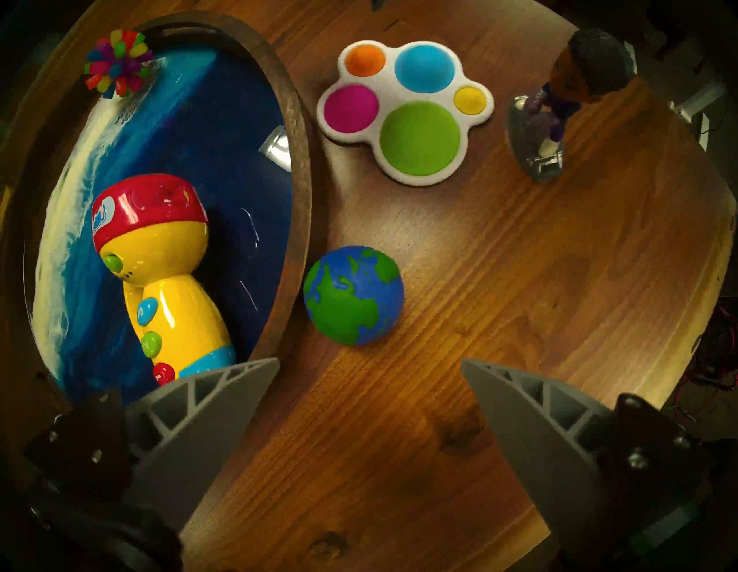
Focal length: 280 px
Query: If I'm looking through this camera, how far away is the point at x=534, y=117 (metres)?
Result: 0.173 m
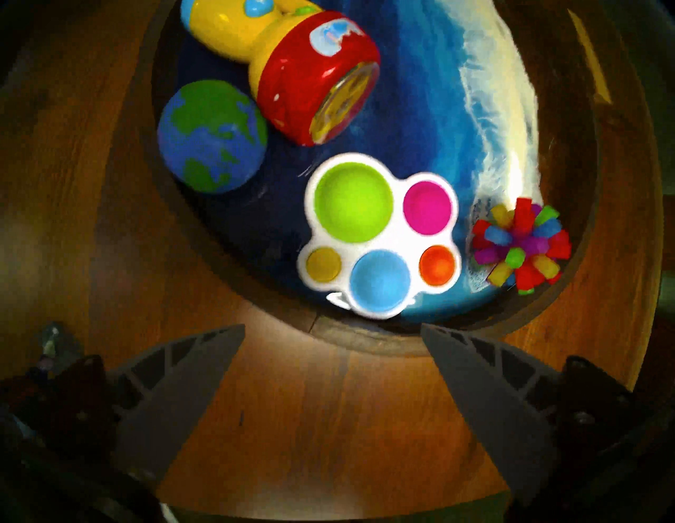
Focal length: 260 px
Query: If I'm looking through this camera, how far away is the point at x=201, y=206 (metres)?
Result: 0.175 m
